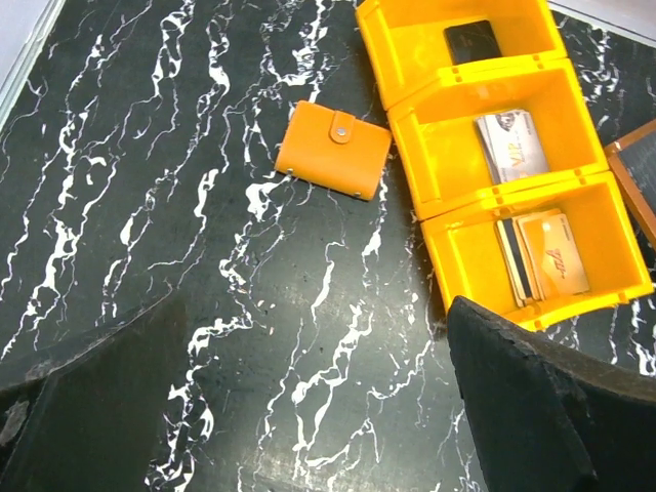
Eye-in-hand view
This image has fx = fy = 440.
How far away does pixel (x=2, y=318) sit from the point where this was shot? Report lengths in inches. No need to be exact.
15 inches.
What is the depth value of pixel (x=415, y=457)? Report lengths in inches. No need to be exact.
17 inches.
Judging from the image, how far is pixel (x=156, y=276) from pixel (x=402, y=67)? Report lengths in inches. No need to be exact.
14 inches.
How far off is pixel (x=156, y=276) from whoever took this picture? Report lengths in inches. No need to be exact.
16 inches.
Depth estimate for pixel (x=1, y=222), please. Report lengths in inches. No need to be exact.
16 inches.
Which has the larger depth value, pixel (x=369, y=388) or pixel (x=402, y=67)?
Pixel (x=402, y=67).
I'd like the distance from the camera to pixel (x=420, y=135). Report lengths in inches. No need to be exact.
17 inches.
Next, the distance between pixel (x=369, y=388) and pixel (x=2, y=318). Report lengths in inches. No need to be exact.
14 inches.
